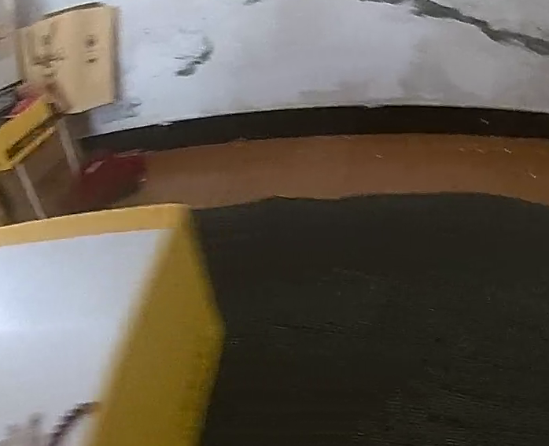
[INFO] camera proximity the spot at column 140, row 3 vs the spot at column 51, row 270: The spot at column 51, row 270
[INFO] the spot at column 510, row 365 distance to camera: 28.2 cm
[INFO] range to the spot at column 135, row 145: 175.0 cm
[INFO] distance from camera to the spot at column 1, row 437: 29.3 cm
[INFO] Euclidean distance the spot at column 31, row 203 to the spot at column 140, row 3: 70.8 cm
[INFO] range to the spot at column 225, row 304: 37.1 cm
[INFO] the spot at column 31, row 203 camera distance: 131.7 cm
